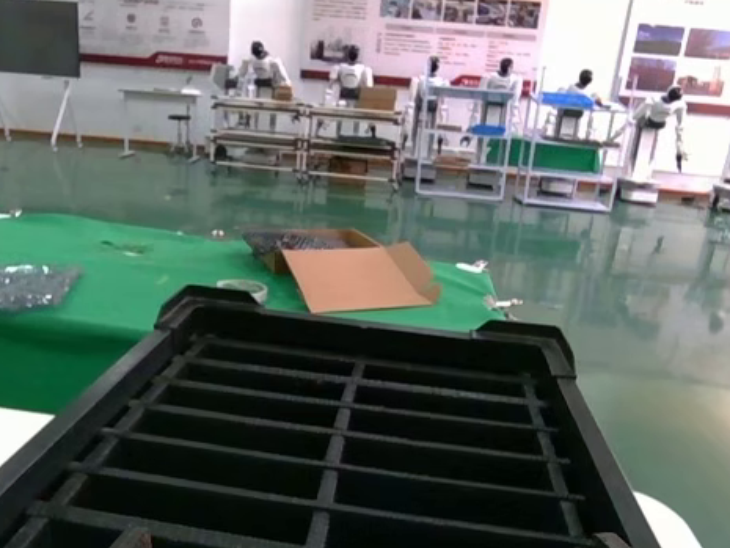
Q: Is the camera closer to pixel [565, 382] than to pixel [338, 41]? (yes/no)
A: yes
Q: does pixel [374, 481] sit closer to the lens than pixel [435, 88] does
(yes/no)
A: yes
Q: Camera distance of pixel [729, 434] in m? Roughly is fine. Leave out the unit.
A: 2.4
